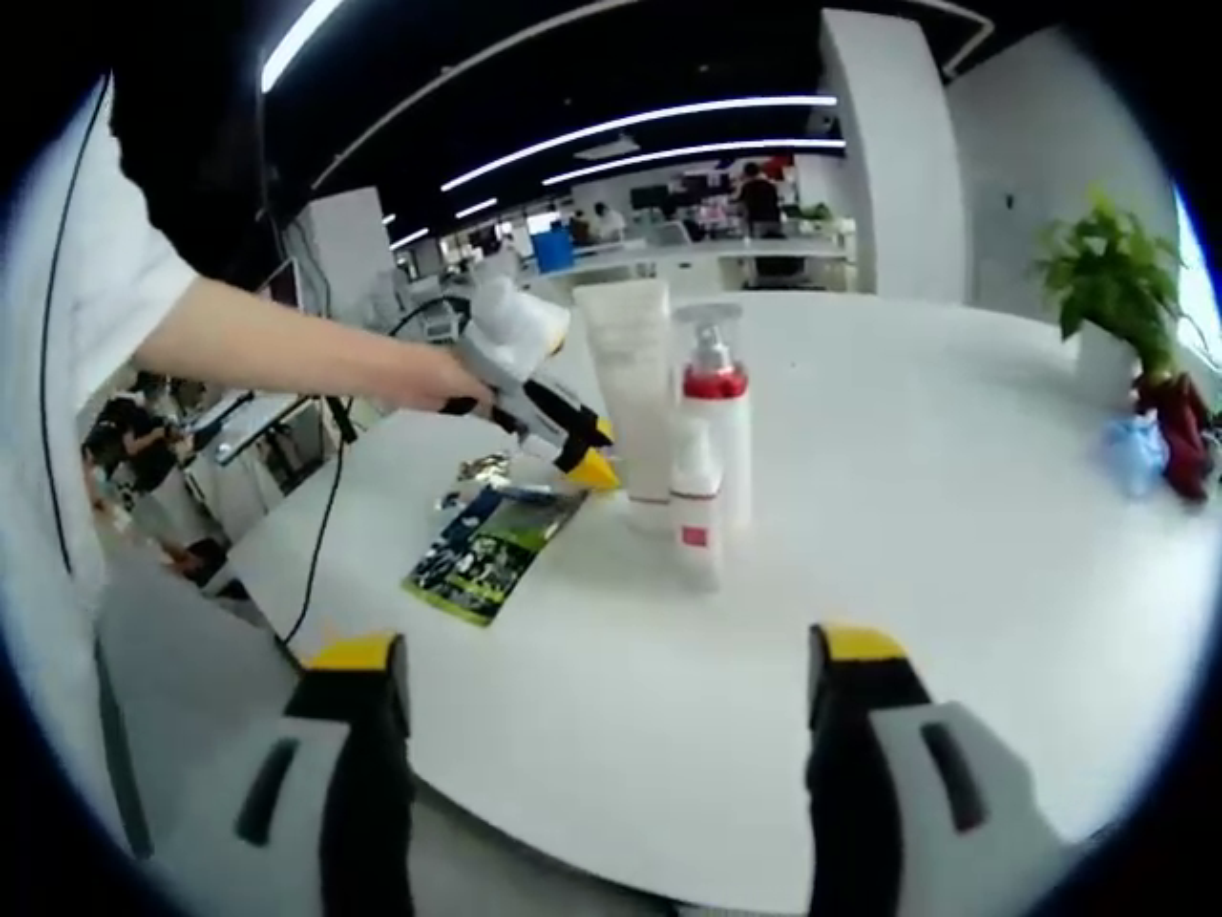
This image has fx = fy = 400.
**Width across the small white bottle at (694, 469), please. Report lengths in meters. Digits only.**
0.028

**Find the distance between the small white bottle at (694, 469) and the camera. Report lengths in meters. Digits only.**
0.206

